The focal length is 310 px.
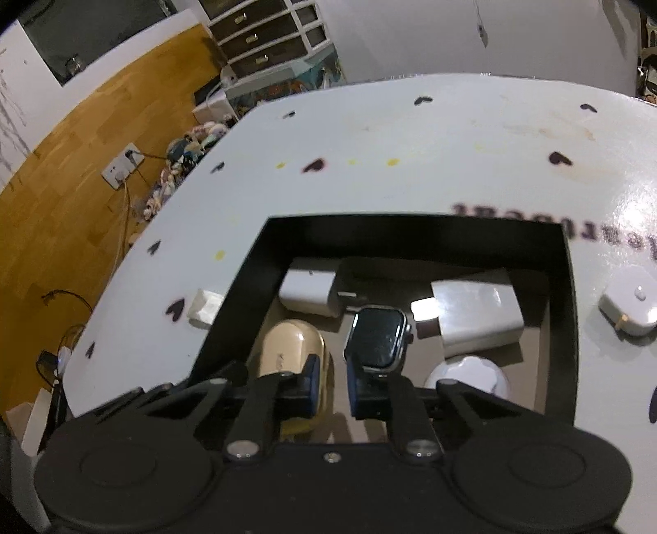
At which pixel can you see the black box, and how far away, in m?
[411, 230], 0.184 m

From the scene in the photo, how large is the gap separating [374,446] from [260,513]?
0.027 m

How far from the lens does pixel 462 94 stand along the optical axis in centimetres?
36.3

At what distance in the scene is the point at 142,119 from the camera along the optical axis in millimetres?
862

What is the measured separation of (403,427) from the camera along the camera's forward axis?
0.064m

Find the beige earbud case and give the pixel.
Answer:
(288,349)

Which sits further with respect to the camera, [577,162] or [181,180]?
[181,180]

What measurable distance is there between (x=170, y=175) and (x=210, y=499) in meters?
1.083

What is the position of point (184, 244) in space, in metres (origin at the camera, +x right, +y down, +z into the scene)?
(-0.207, -0.055, 0.382)

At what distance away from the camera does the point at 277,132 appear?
0.477 meters

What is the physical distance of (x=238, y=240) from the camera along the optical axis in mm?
338

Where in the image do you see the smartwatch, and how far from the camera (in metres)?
(378,335), 0.200 metres

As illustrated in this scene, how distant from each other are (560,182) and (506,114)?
0.486 feet

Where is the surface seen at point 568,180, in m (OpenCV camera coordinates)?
(0.230, -0.103, 0.223)

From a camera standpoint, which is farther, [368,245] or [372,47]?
[372,47]

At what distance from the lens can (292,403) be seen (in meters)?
0.091

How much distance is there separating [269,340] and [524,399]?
16.8 centimetres

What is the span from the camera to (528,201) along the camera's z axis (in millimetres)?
229

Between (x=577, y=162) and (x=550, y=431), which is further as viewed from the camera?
(x=577, y=162)

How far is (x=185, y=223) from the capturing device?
0.415 meters
